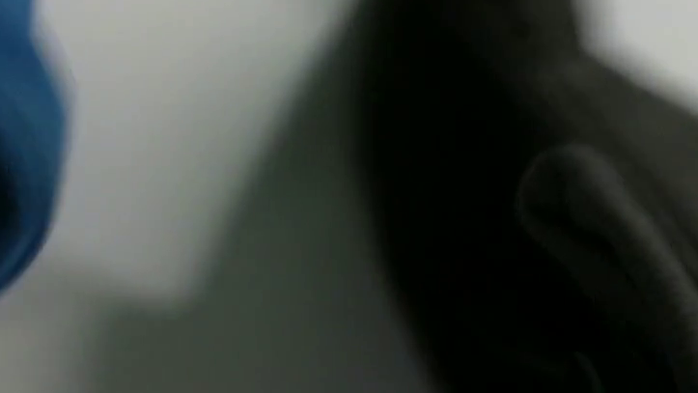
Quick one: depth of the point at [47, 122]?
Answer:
about 18.2 centimetres
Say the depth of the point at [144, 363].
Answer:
about 20.9 centimetres
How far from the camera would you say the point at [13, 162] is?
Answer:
about 17.4 centimetres
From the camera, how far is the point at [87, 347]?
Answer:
about 20.4 centimetres
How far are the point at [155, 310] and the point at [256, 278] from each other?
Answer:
about 2.7 centimetres
